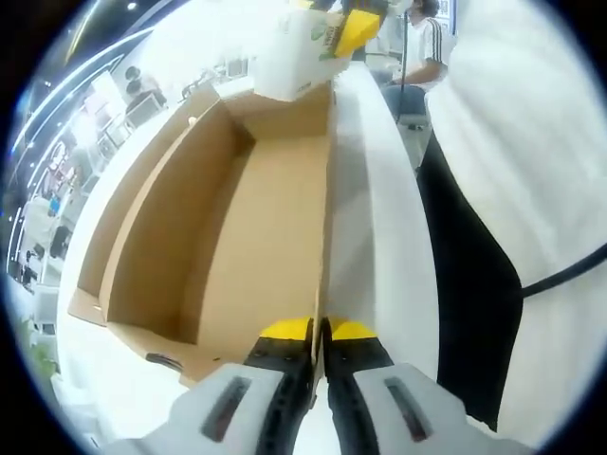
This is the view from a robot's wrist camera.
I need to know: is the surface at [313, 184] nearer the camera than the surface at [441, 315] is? No
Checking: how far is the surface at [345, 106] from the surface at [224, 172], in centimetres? Somewhere around 23.4 centimetres.
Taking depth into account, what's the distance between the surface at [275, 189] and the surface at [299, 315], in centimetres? About 13.9 centimetres, straight-line.
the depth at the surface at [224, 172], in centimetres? 24.3 centimetres from the camera.
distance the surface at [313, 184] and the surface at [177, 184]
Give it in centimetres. Just about 14.7 centimetres.
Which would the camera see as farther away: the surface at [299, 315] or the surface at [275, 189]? The surface at [275, 189] sits farther back.
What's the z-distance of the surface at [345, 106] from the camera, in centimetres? It's roughly 30.3 centimetres from the lens.
